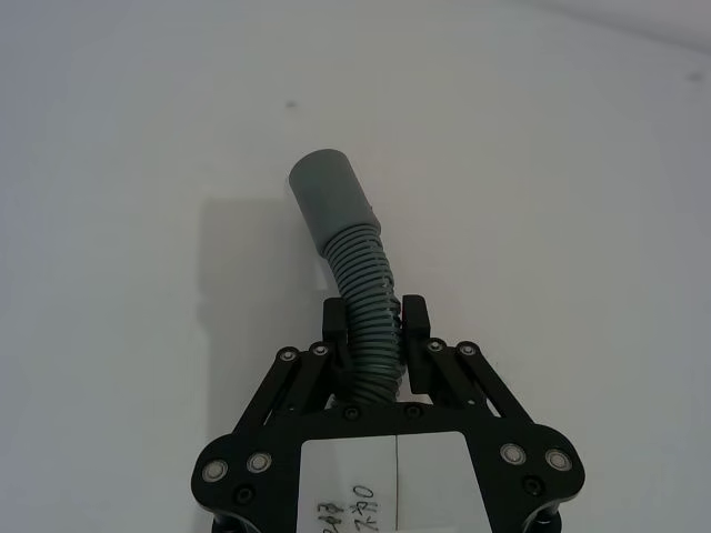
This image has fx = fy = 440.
Query: What's the camera depth reading for point (59, 381) (inches)? No need to be exact. Say it as you would aloud.
Result: Seven inches
Query: Depth estimate for point (132, 331), please. Use inches. No need to be exact. Say it as you would aloud.
Result: Seven inches
Query: Point (296, 409) is it farther from camera than point (0, 219)?
Result: No
Query: What is the distance between the camera and point (657, 406) (inches)? No need to be exact. Say it as you would aloud.
Result: Seven inches
Query: How far away does point (320, 511) sit from the point where this was shot (inches)? No need to be exact. Say it as you would aloud.
Result: Four inches
Query: From where this photo was taken, how far away is point (487, 383) (inches)? No need to be exact. Say it as you would aloud.
Result: Six inches
